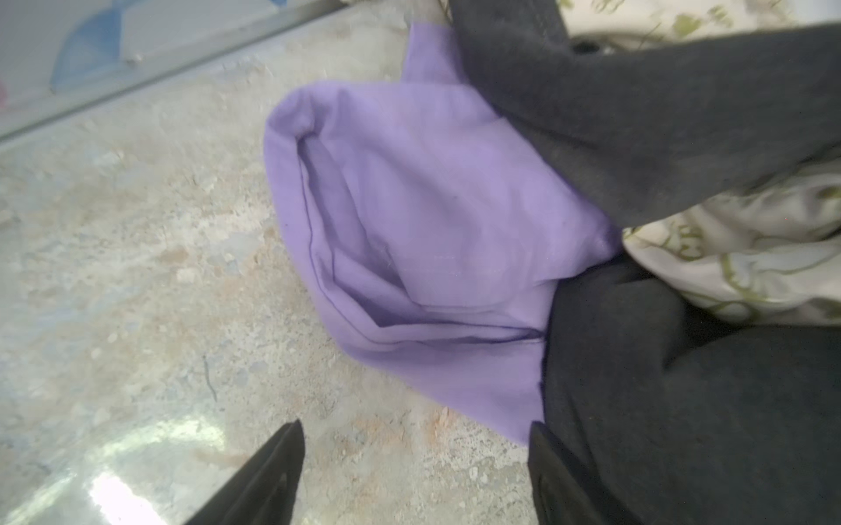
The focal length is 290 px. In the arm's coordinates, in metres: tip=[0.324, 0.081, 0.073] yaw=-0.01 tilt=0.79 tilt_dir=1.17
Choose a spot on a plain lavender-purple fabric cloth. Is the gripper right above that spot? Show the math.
Plain lavender-purple fabric cloth: at (423, 218)
Going straight down, the gripper lands at: (369, 405)
Error right in the image ≈ 0.013 m
Error up in the image ≈ 0.081 m
Image right, in the arm's axes = (cos(yaw), sin(yaw)) = (cos(-0.01), sin(-0.01)) = (1.000, -0.010)
Image up, in the arm's axes = (-sin(yaw), cos(yaw)) = (0.010, 1.000)
Move = error right * image right + error up * image up = 0.013 * (1.000, -0.010) + 0.081 * (0.010, 1.000) = (0.014, 0.081) m
Target = tip + move = (0.324, 0.081) + (0.014, 0.081) = (0.338, 0.162) m
Distance to move = sqrt(0.014^2 + 0.081^2) = 0.082 m
Lined up (within 0.02 m)? 0.082 >= 0.02, so no
